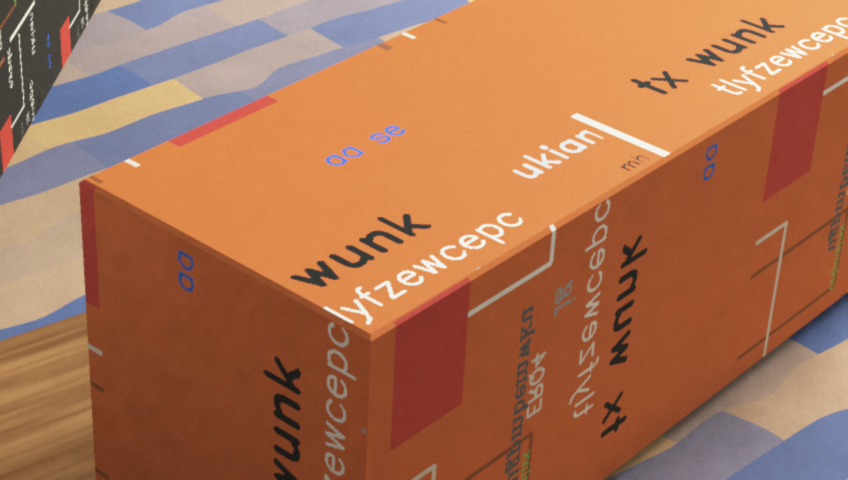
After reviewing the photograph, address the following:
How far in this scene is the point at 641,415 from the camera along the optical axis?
1.333ft

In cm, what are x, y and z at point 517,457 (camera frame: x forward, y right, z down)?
(37.1, 1.8, 4.2)

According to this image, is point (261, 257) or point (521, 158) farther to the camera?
point (521, 158)

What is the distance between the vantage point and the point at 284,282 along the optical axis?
328 mm

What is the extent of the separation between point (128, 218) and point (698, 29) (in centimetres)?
14.0

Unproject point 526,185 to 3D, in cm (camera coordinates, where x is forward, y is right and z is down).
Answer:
(36.0, 1.9, -1.0)

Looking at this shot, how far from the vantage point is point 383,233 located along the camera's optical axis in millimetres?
343

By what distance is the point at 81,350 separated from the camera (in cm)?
43.6

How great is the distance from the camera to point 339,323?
1.050ft

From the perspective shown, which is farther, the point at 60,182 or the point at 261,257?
the point at 60,182

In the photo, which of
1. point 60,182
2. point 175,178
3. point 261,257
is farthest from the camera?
point 60,182

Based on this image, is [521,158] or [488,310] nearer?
[488,310]

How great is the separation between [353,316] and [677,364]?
112 millimetres

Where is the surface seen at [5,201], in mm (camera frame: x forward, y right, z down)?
(493, -107, -10)

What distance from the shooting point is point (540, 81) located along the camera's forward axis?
396 millimetres

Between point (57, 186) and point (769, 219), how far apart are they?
7.43 inches

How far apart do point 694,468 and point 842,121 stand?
0.276ft

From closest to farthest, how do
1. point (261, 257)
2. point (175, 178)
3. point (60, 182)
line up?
point (261, 257)
point (175, 178)
point (60, 182)

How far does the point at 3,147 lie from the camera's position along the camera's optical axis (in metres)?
0.502

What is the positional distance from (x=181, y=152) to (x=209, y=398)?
0.047 metres

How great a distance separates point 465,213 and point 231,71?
0.224m

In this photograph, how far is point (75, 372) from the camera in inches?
16.88

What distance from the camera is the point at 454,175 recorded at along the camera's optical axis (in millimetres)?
362
